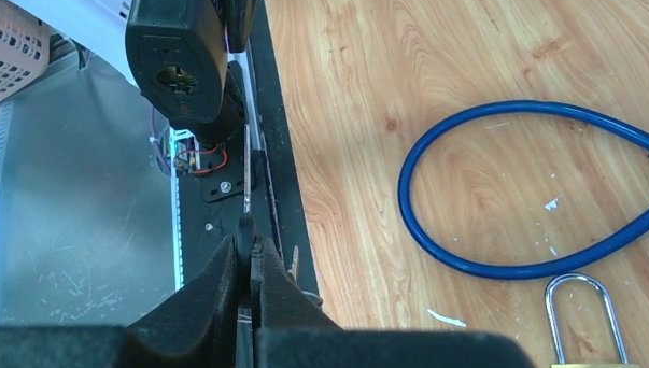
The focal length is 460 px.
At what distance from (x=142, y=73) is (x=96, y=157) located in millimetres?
577

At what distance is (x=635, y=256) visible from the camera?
1.308ft

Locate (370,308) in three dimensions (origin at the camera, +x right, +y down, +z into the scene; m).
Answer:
(0.042, 0.118, 0.445)

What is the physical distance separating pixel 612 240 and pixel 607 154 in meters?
0.084

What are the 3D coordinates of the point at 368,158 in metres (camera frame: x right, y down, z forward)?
(0.046, -0.027, 0.510)

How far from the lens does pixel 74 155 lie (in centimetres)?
66.6

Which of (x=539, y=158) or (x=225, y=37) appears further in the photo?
(x=539, y=158)

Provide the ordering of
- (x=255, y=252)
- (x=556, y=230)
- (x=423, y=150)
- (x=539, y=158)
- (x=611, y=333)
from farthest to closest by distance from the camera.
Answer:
(x=423, y=150) > (x=539, y=158) > (x=556, y=230) > (x=611, y=333) > (x=255, y=252)

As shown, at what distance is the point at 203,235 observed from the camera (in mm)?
532

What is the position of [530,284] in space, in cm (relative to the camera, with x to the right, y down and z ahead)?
(17.2, 8.5, 41.3)

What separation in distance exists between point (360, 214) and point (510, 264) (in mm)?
145

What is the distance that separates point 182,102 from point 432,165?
35.9cm

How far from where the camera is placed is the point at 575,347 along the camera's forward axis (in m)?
0.386

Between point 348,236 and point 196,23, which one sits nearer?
point 196,23

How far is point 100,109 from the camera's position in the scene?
68.8 centimetres

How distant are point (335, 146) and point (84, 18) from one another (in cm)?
28.4

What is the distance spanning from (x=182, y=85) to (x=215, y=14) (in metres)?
0.026

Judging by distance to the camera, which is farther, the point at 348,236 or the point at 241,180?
the point at 241,180

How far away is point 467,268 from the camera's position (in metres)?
0.424

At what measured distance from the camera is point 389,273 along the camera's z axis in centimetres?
45.3

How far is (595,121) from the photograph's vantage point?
0.439 m

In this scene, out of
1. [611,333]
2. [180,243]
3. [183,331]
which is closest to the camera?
[183,331]

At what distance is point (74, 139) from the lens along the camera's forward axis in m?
0.681
